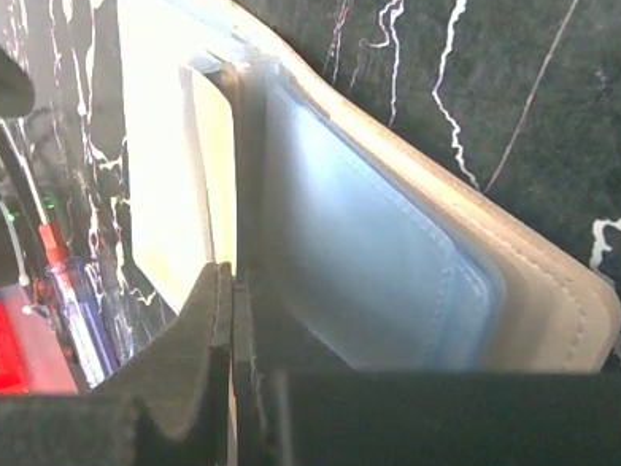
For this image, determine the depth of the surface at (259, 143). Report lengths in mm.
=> Roughly 149 millimeters from the viewpoint.
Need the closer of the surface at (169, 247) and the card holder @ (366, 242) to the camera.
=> The closer one is the card holder @ (366, 242).
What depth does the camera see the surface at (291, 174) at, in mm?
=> Roughly 142 millimeters.
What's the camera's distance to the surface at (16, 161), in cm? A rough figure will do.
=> I'd say 48 centimeters.
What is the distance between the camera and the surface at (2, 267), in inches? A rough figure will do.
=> Approximately 18 inches.
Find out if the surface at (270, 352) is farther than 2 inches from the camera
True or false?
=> true
